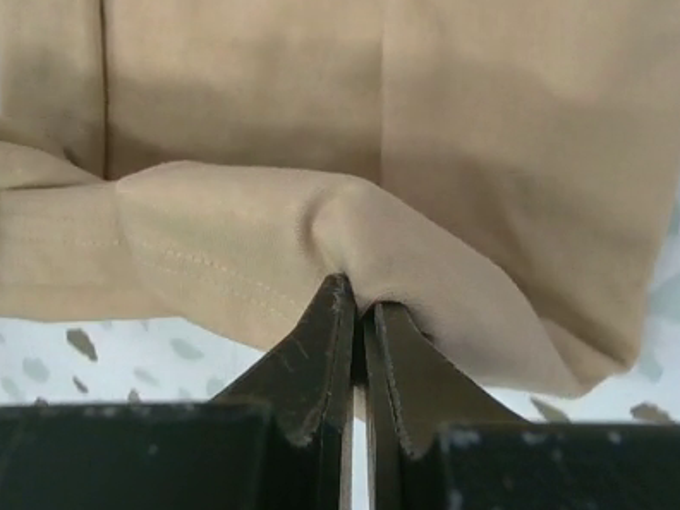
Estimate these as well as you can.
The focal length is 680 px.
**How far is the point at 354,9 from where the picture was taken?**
That's 19.4 cm.

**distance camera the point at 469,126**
Depth: 19.0 cm.

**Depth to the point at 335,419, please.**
Roughly 7.7 cm from the viewpoint.

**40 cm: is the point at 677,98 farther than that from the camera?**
no

